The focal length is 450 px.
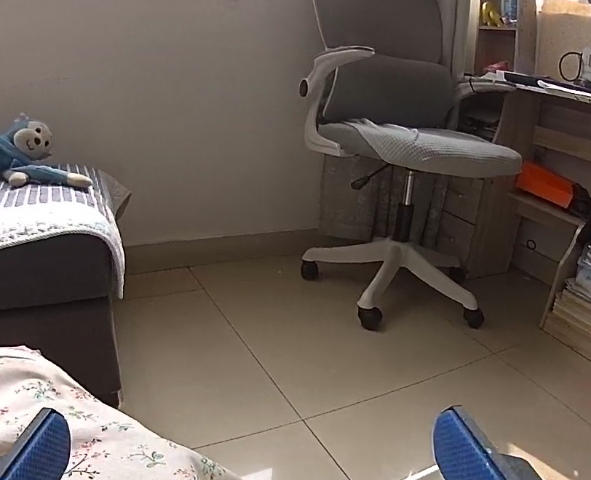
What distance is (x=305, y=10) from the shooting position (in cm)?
132.2

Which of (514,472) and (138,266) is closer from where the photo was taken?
(514,472)

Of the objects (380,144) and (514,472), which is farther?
(380,144)

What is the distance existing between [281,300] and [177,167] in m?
0.500

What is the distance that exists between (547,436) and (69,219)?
0.998 meters

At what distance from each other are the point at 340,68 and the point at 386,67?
156 mm

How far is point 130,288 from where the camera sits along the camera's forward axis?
1.244 meters

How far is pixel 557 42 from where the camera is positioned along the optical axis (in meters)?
1.428

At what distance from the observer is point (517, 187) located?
1498 mm

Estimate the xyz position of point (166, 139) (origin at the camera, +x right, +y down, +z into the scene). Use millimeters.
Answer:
(-373, -302, 1265)

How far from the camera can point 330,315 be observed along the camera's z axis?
1.199 metres

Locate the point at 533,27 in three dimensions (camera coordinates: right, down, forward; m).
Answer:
(0.973, -0.880, 1.490)

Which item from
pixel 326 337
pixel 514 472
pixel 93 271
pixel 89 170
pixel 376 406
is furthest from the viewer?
pixel 326 337

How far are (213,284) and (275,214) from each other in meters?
0.344

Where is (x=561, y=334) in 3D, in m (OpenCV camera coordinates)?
(0.811, 0.261, 1.167)

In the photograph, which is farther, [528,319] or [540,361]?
[528,319]

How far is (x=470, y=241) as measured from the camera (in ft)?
4.913

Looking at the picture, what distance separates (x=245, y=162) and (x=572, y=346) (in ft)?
3.803

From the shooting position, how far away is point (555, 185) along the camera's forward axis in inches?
53.60

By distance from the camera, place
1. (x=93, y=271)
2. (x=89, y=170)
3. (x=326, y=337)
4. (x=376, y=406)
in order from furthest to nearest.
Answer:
(x=326, y=337)
(x=89, y=170)
(x=376, y=406)
(x=93, y=271)

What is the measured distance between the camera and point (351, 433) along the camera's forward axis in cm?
77.7

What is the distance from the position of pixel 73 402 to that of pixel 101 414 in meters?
0.042

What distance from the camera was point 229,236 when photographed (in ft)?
4.805
